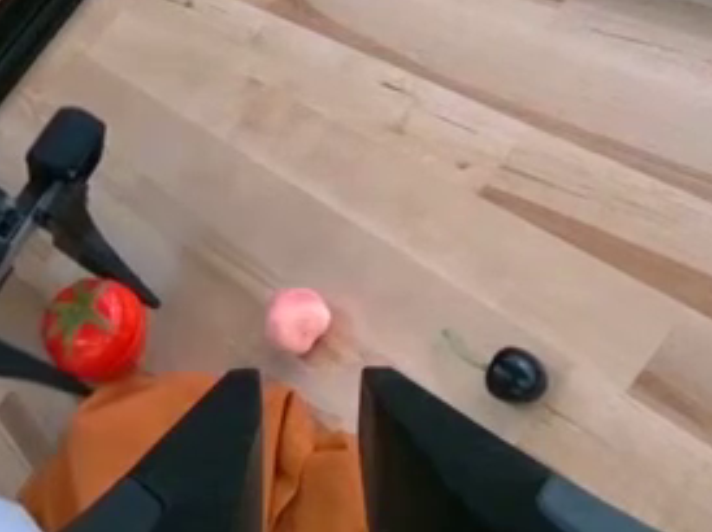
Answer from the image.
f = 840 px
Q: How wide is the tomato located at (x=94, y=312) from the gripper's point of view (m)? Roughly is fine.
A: Approx. 0.05 m.
